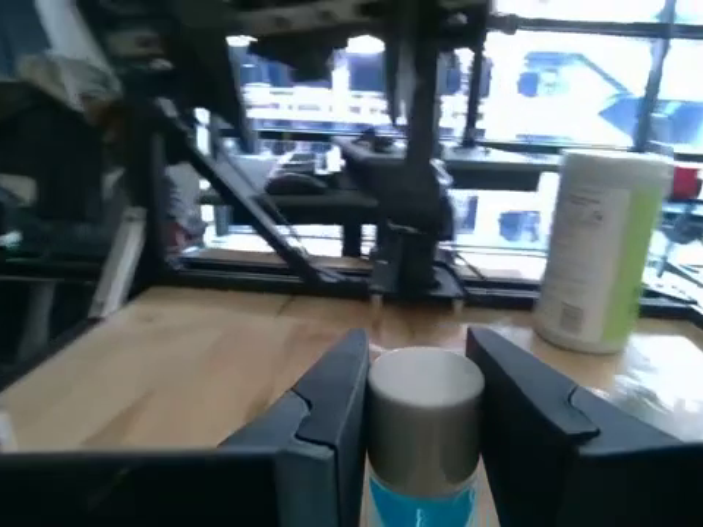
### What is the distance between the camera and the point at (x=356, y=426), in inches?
Its depth is about 3.0 inches.

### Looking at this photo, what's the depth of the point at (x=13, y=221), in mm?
Approximately 719 millimetres.

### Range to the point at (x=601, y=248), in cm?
I'd estimate 47.3 centimetres.

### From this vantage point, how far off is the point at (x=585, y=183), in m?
Somewhere near 0.468 metres.

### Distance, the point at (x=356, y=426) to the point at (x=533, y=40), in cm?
Estimated: 368.9 centimetres.

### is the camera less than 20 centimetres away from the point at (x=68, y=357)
no

